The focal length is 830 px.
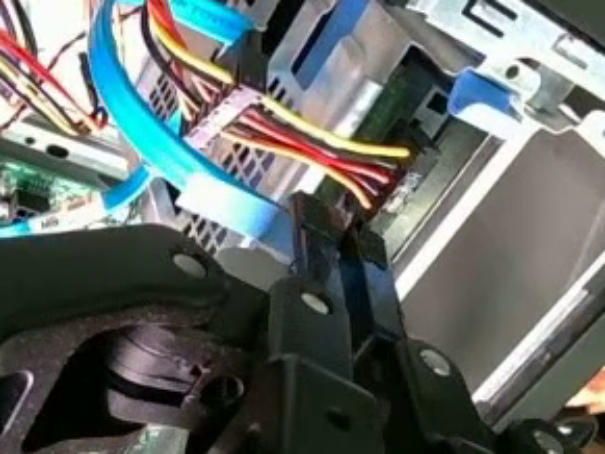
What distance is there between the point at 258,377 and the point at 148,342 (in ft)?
0.051

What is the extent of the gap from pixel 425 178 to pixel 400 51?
0.102 feet

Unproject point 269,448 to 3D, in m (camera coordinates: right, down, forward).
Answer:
(-0.004, 0.024, 0.086)

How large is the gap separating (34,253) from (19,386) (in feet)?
0.052

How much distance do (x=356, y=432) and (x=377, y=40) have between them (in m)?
0.131

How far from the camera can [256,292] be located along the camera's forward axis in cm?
12.4

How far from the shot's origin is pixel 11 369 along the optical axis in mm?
85

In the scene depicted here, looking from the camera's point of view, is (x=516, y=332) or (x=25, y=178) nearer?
(x=516, y=332)

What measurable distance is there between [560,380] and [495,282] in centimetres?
4.9

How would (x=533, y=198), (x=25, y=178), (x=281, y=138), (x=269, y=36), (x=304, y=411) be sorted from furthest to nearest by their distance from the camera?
(x=25, y=178) → (x=533, y=198) → (x=269, y=36) → (x=281, y=138) → (x=304, y=411)

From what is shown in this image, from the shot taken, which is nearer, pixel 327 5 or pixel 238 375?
pixel 238 375

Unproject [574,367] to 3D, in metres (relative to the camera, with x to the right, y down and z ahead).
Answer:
(0.078, 0.041, 0.236)

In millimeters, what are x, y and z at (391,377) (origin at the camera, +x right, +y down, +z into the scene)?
(13, 23, 123)

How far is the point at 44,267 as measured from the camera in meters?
0.095

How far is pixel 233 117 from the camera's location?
0.172m

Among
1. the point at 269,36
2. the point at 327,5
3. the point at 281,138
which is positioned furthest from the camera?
the point at 269,36

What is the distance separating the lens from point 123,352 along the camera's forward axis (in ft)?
0.348

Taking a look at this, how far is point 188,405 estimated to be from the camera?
0.112 meters

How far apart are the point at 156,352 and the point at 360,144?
0.310 ft

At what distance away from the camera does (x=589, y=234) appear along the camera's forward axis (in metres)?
0.246

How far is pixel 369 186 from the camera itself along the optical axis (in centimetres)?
19.6

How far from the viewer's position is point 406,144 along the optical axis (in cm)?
19.3

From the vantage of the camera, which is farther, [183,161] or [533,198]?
[533,198]
